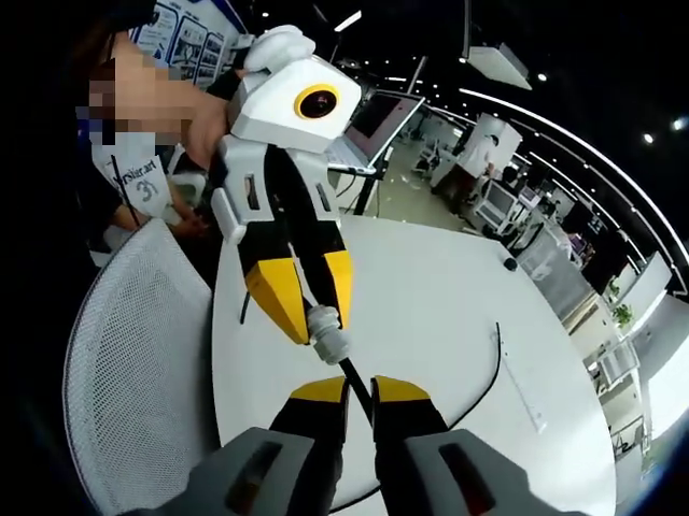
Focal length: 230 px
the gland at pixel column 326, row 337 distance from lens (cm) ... 11.5
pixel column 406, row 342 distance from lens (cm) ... 39.2
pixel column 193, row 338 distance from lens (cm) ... 26.2
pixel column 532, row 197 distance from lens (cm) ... 251.7
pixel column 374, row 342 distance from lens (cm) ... 37.2
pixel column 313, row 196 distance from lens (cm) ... 14.4
